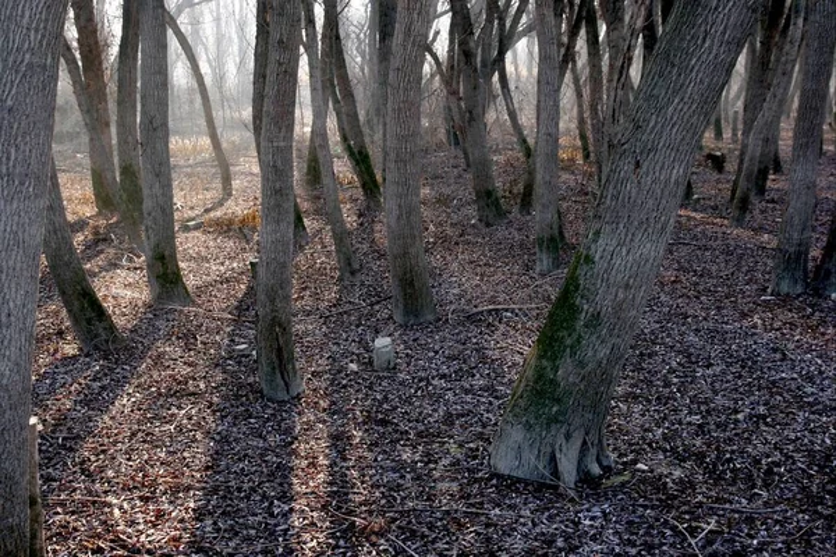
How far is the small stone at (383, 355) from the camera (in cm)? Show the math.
Opposite edges: (383, 336), (383, 371)
Real size ≈ 29.9 cm
Size in pixels = 371 - 336 = 35 px
Focal length ≈ 700 px
Depth = focal length * real size / size in pixels = 700 * 29.9 / 35 = 598.0 cm
